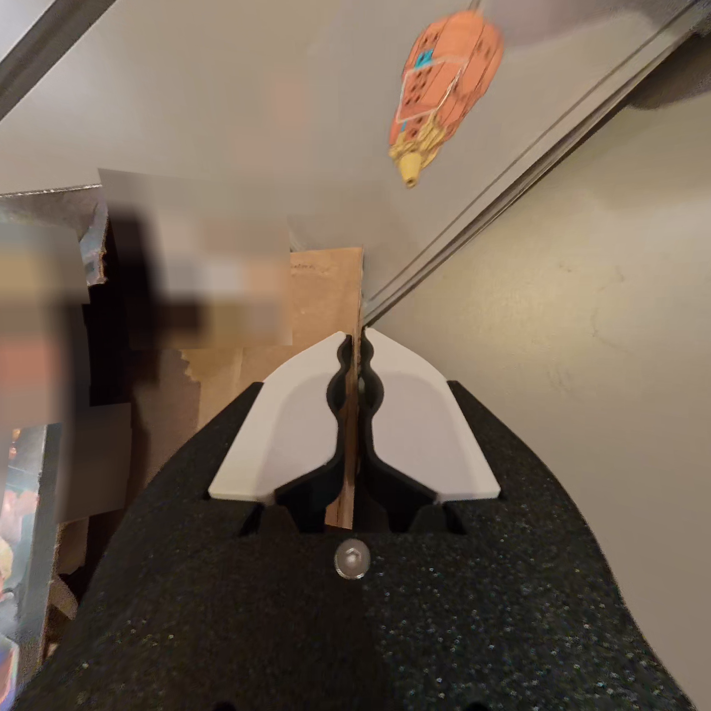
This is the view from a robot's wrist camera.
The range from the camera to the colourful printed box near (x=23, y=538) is 0.110 meters.
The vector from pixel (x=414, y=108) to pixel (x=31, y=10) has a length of 0.347 meters.
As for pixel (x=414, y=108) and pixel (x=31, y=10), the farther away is pixel (x=31, y=10).
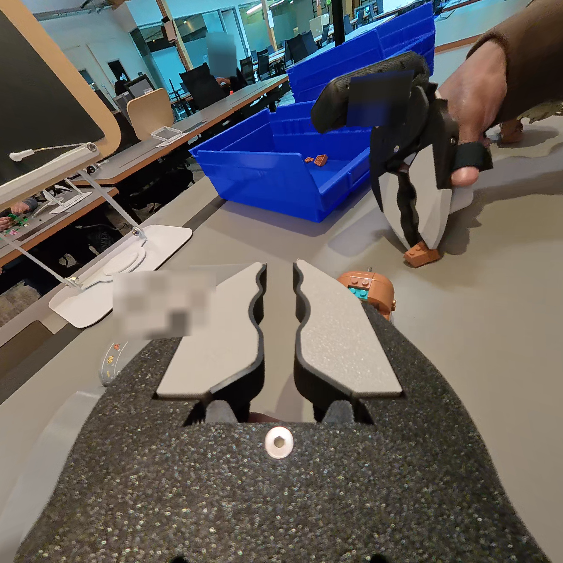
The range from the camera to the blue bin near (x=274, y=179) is 0.331 meters.
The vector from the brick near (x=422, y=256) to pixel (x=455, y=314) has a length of 0.064 meters.
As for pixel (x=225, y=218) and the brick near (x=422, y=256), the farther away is pixel (x=225, y=218).
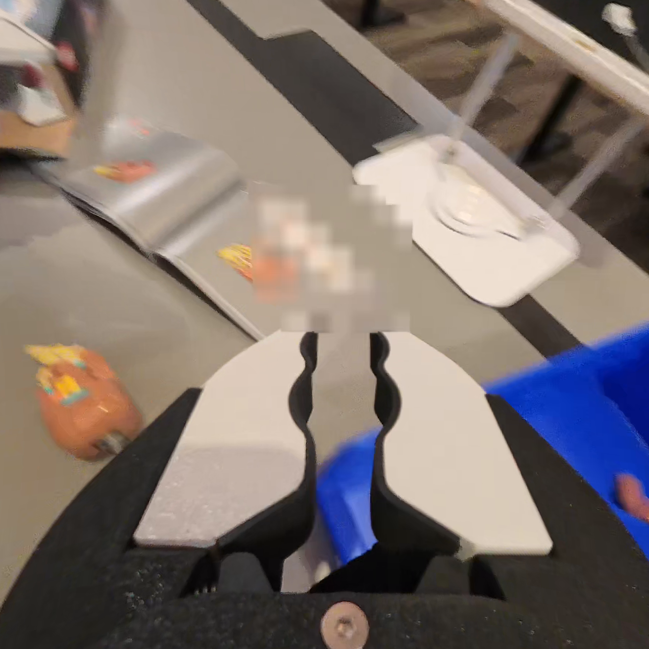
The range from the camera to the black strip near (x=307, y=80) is 0.551 meters.
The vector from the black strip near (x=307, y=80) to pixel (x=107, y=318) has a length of 0.410 meters.
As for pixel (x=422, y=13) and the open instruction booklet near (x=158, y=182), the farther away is pixel (x=422, y=13).
